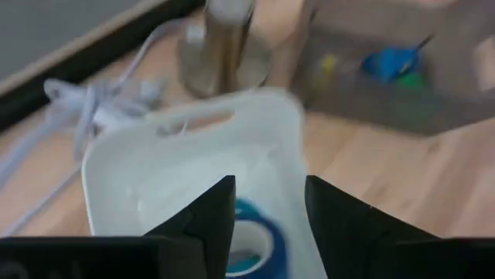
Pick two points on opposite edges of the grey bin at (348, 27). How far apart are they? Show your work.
Real span: about 18.9 cm
Opposite edges: (297, 67), (474, 67)
Apparent span = 474 - 297 = 177 px
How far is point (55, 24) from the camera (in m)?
0.253
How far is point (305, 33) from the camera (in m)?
0.296
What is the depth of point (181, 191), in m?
0.212
